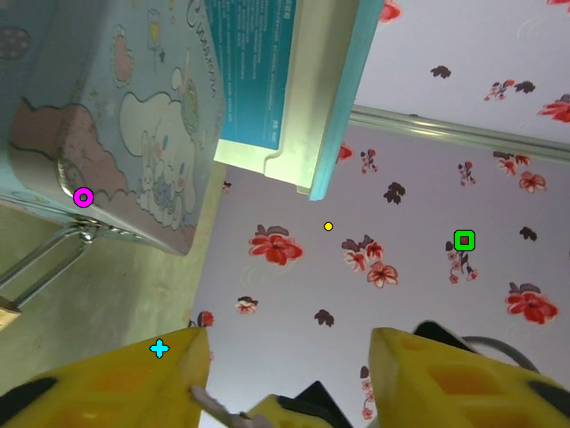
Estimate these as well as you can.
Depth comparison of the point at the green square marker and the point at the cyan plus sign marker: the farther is the point at the green square marker.
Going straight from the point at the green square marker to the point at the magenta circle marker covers 85.2 centimetres.
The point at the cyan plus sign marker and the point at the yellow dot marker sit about 73.1 centimetres from each other.
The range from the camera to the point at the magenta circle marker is 11.0 centimetres.
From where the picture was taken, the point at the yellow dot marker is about 79.7 centimetres away.
